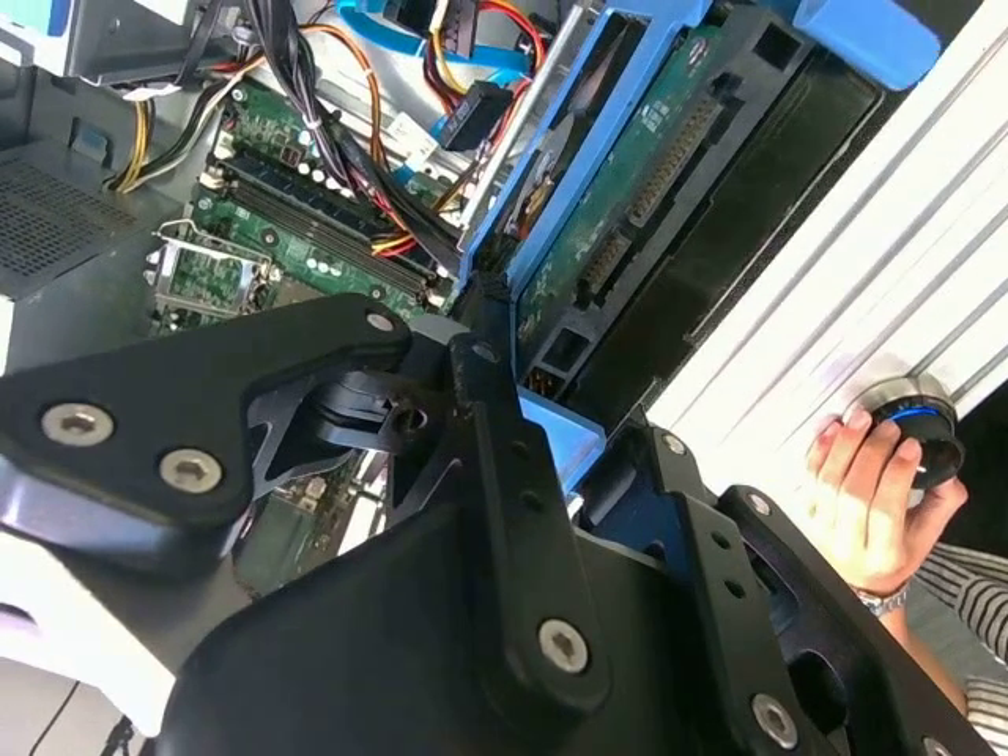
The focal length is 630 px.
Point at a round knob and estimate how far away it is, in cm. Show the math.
Pixel: (922, 426)
Opposite edges: (888, 379), (954, 475)
Size in the image = √((954 - 888)² + (475 - 379)²) = 116 px
Physical size ≈ 7.5 cm
Depth = focal length × physical size / size in the image = 630 × 7.5 / 116 = 40.7 cm
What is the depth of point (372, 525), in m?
0.487
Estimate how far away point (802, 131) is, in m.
0.100
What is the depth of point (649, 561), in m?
0.092
